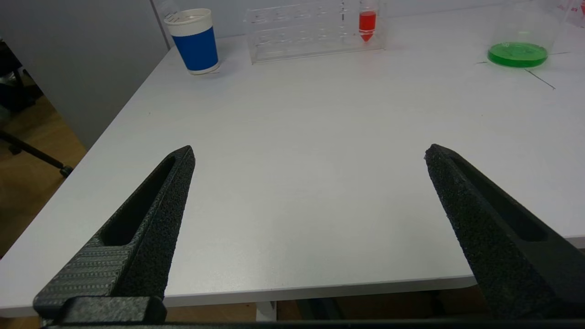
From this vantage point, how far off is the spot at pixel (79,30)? 72.9cm
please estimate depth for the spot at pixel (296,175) 30.6cm
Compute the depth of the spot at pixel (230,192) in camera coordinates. 29.9cm
